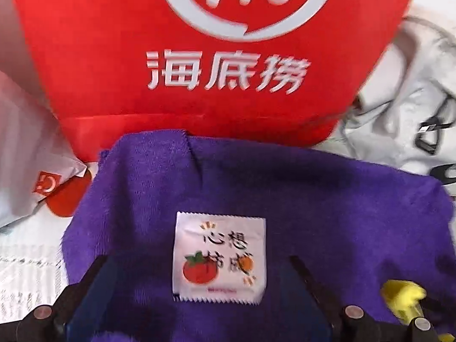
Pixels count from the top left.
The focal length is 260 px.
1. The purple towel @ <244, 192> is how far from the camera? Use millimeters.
198mm
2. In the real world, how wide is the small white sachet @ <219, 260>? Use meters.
0.064m
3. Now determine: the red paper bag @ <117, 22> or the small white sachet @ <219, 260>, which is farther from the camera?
the small white sachet
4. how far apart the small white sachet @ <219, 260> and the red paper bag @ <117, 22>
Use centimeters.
15.4cm
